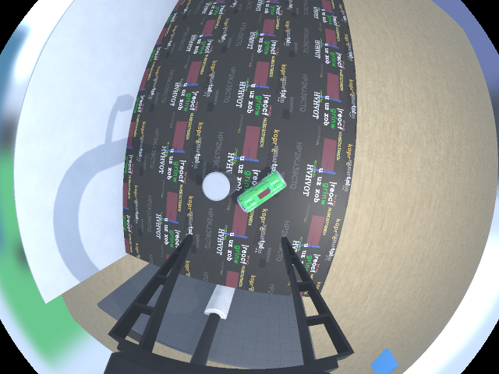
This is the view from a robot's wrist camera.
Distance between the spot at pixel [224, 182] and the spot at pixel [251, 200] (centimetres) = 10.0
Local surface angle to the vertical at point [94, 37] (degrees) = 0
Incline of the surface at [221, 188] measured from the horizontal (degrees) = 0
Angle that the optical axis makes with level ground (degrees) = 83
